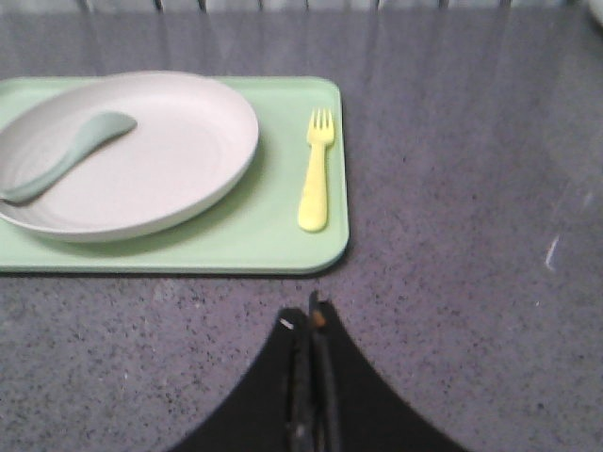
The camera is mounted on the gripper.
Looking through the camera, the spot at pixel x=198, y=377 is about 26.7 cm away.
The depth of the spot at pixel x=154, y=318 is 29.8 cm.
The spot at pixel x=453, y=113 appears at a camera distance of 47.6 cm.
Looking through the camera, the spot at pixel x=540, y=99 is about 49.1 cm away.
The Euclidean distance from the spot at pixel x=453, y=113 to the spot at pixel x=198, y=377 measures 35.9 cm.
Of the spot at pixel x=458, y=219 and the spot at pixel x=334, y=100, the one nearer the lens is the spot at pixel x=458, y=219.
